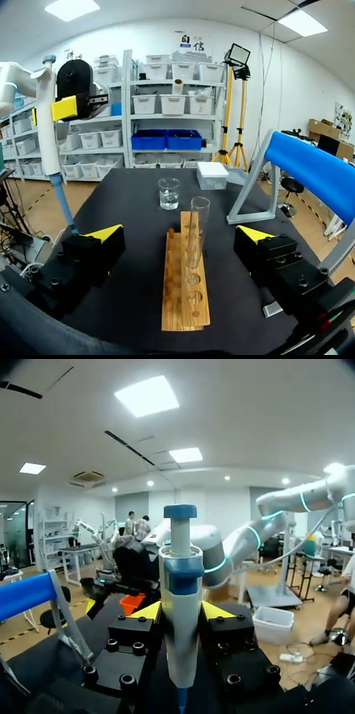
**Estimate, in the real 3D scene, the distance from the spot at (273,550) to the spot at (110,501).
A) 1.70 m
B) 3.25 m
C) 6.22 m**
C) 6.22 m

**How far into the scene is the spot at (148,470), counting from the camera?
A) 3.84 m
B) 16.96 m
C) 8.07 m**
A) 3.84 m

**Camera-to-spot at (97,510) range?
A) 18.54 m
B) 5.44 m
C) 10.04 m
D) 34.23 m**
B) 5.44 m

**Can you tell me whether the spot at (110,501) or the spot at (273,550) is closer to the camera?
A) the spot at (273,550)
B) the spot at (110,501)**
A) the spot at (273,550)

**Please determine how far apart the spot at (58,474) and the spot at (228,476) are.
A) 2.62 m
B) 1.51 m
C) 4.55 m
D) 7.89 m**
C) 4.55 m

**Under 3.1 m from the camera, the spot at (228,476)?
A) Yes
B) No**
B) No

